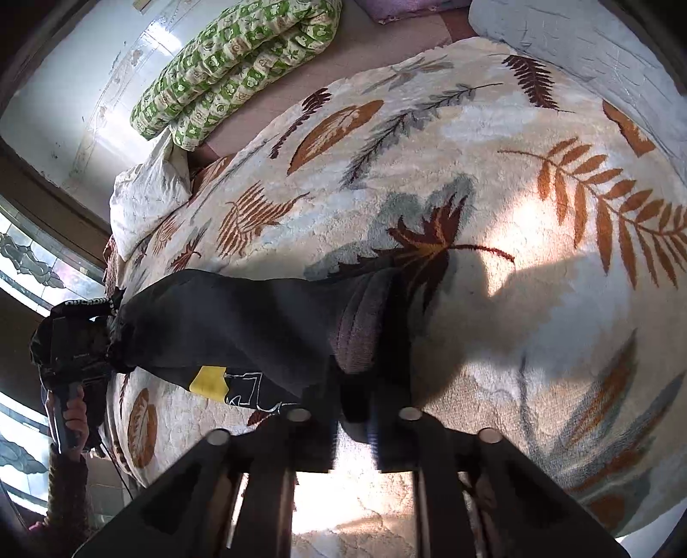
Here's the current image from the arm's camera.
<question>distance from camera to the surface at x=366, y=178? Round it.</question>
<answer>24 cm.</answer>
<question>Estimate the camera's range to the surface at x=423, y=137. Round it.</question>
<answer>22 cm.</answer>
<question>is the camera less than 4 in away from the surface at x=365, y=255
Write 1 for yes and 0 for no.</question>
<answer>0</answer>
